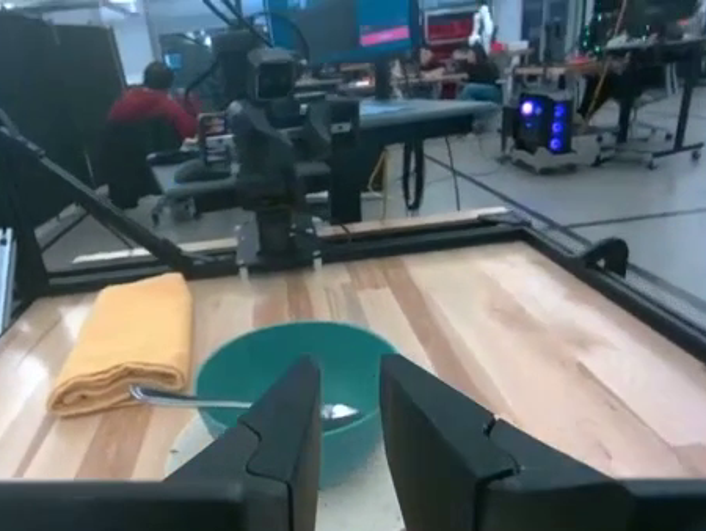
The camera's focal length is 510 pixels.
gripper to the speckled white plate near (360, 520) move?? left right up down fwd back
Give it in mm.

27 right / 198 down / 156 forward

